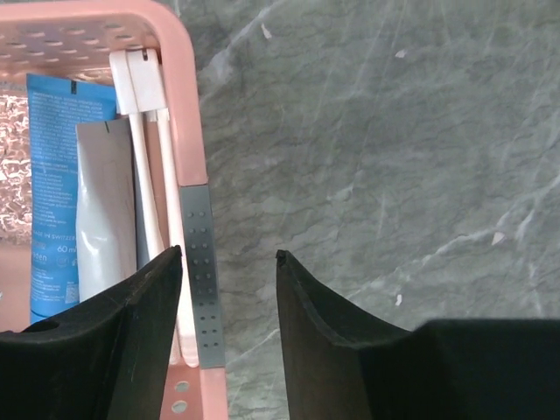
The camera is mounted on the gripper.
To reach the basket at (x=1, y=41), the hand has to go left.
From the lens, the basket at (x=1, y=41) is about 147 mm away.
